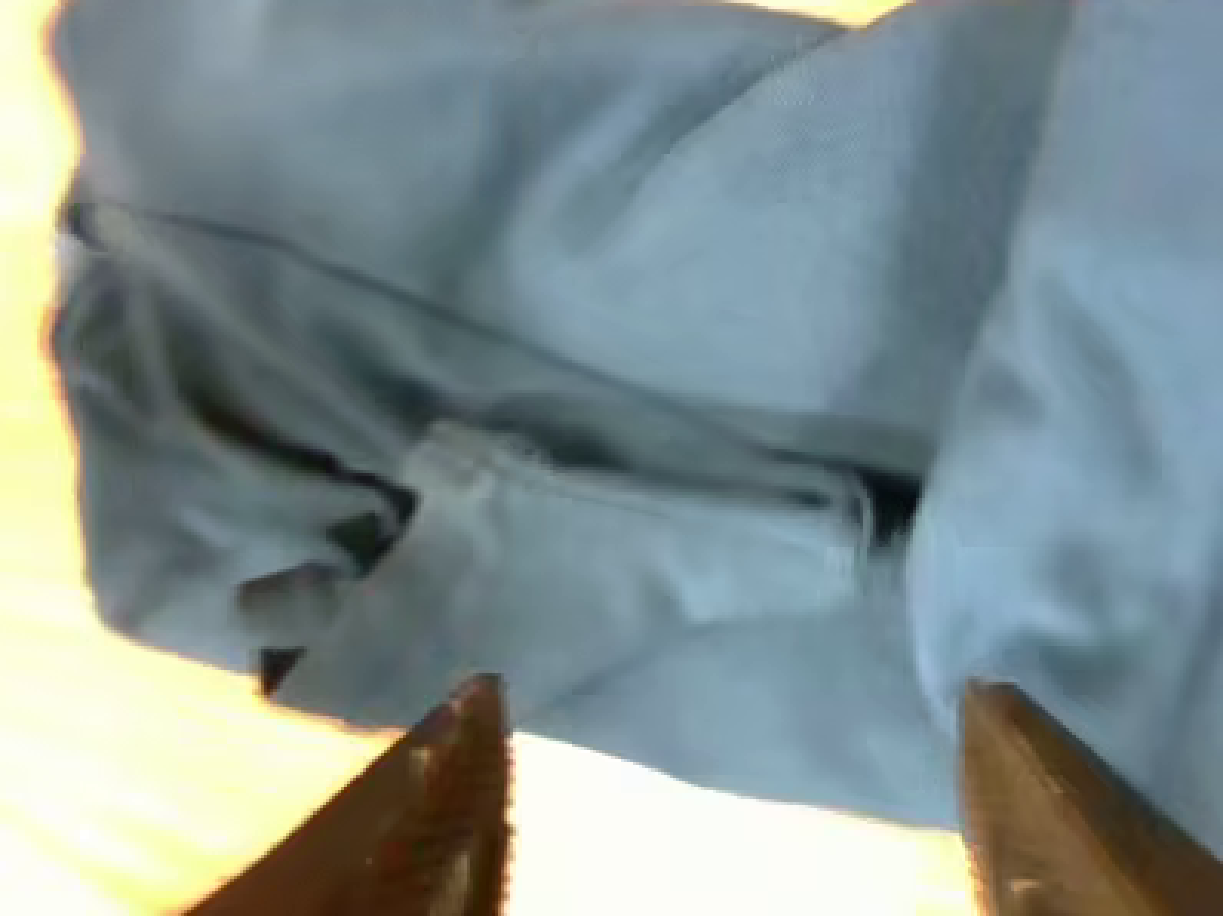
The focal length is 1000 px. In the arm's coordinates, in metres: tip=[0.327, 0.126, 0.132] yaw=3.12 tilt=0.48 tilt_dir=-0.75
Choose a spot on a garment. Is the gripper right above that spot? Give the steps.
Garment: pixel (1215, 253)
Where the gripper would land: (989, 445)
Offset right in the image ≈ 0.043 m
Offset up in the image ≈ 0.044 m
Image right, in the arm's axes = (cos(yaw), sin(yaw)) = (cos(3.12), sin(3.12)) = (-1.000, 0.022)
Image up, in the arm's axes = (-sin(yaw), cos(yaw)) = (-0.022, -1.000)
Move = offset right × image right + offset up × image up = 0.043 × (-1.000, 0.022) + 0.044 × (-0.022, -1.000) = (-0.044, -0.043) m
Target = tip + move = (0.327, 0.126) + (-0.044, -0.043) = (0.283, 0.083) m
Length of the move = √((-0.044)² + (-0.043)²) = 0.062 m
Lined up (within 0.02 m)? 0.062 ≥ 0.02, so no
